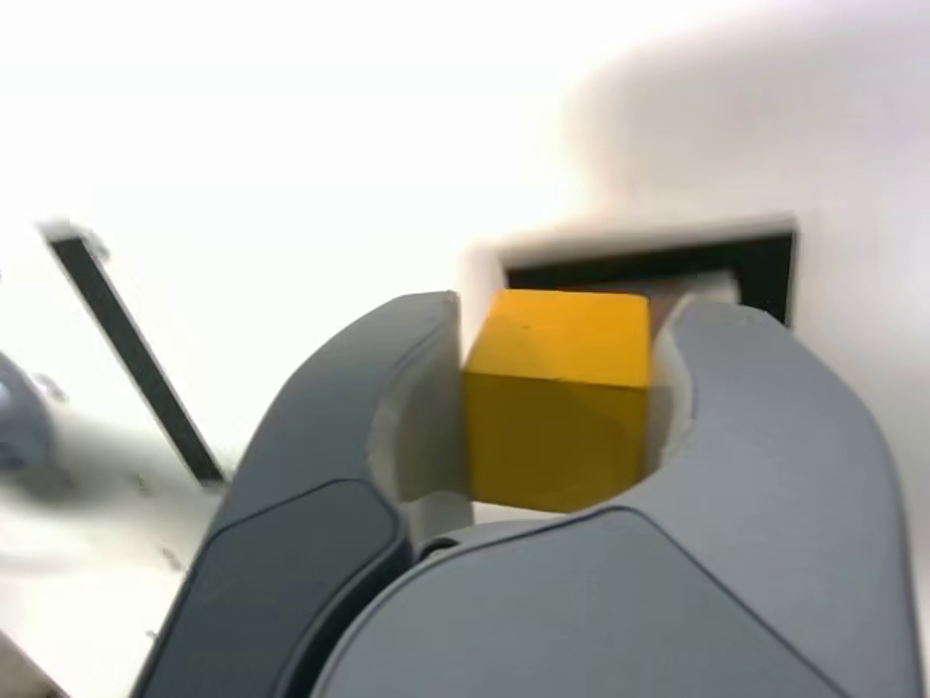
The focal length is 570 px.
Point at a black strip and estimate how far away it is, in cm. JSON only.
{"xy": [73, 253], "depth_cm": 24.0}
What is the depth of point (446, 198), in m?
0.197
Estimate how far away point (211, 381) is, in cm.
26.5
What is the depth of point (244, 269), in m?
0.228
